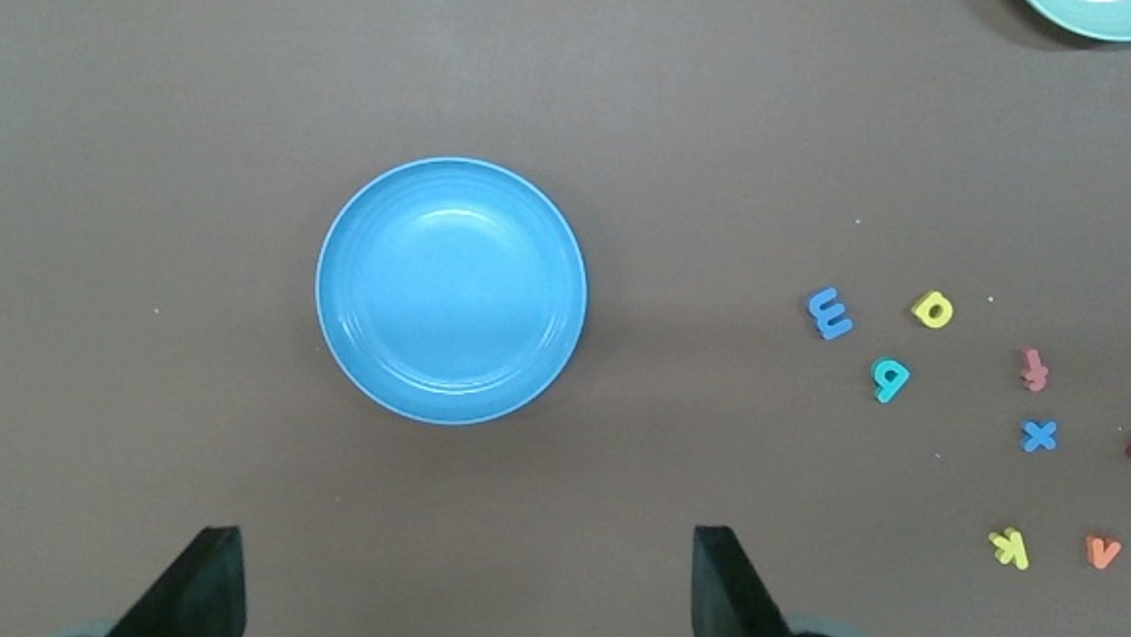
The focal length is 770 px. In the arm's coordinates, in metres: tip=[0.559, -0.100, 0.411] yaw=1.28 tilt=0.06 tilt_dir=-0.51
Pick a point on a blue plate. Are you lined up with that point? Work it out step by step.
Blue plate: at (454, 292)
Going straight down, the gripper lands at: (512, 255)
Gap right in the picture ≈ -0.045 m
Gap up in the picture ≈ -0.028 m
Picture right, in the arm's axes = (cos(yaw), sin(yaw)) = (cos(1.28), sin(1.28)) = (0.287, 0.958)
Picture up, in the arm's axes = (-sin(yaw), cos(yaw)) = (-0.958, 0.287)
Move = gap right × picture right + gap up × picture up = -0.045 × (0.287, 0.958) + (-0.028) × (-0.958, 0.287) = (0.014, -0.051) m
Goal = tip + move = (0.559, -0.100) + (0.014, -0.051) = (0.573, -0.151) m
Distance to move = √(0.014² + (-0.051)²) = 0.053 m
Lined up (within 0.02 m)? 0.053 ≥ 0.02, so no
